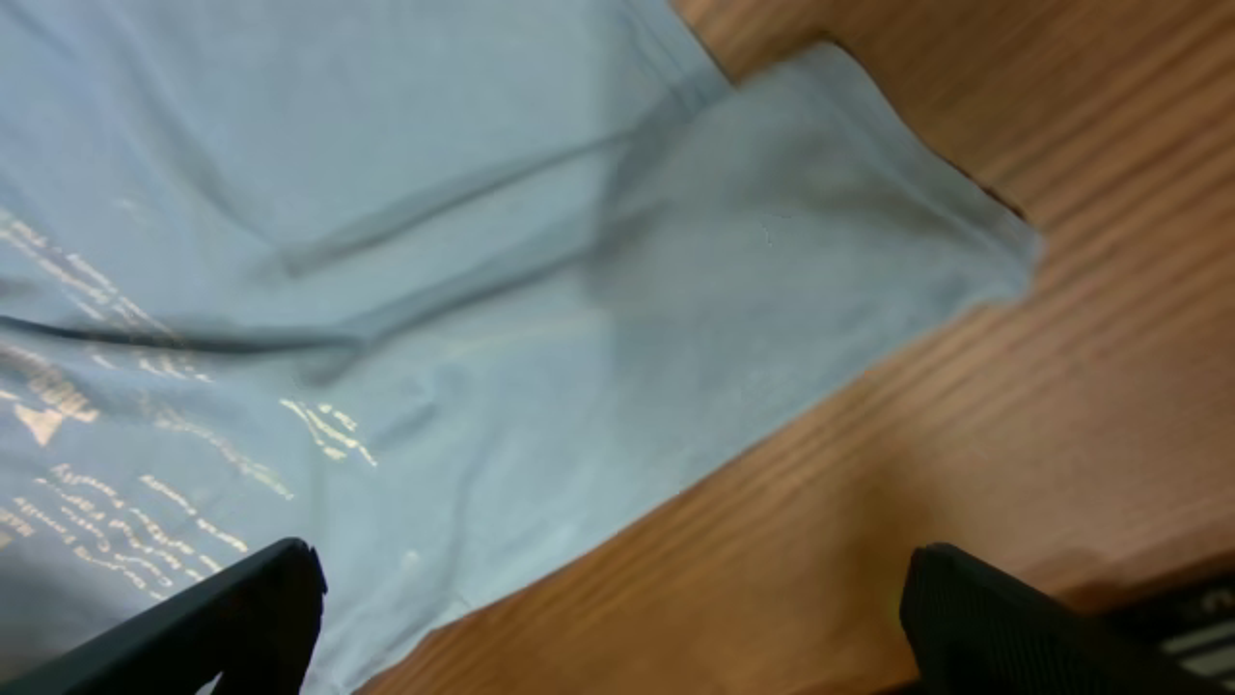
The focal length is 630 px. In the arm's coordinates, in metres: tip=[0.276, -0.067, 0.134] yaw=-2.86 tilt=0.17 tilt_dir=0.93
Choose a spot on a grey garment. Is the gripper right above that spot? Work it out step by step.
Grey garment: pixel (444, 271)
Spot straight below the gripper: (670, 239)
Gap right in the picture ~ -0.084 m
Gap up in the picture ~ -0.018 m
Picture right, in the arm's axes = (cos(yaw), sin(yaw)) = (cos(-2.86), sin(-2.86)) = (-0.961, -0.278)
Picture up, in the arm's axes = (-sin(yaw), cos(yaw)) = (0.278, -0.961)
Move = gap right * picture right + gap up * picture up = -0.084 * (-0.961, -0.278) + (-0.018) * (0.278, -0.961) = (0.076, 0.041) m
Target = tip + move = (0.276, -0.067) + (0.076, 0.041) = (0.352, -0.026) m
Distance to move = sqrt(0.076**2 + 0.041**2) = 0.086 m
Lined up (within 0.02 m)? 0.086 >= 0.02, so no
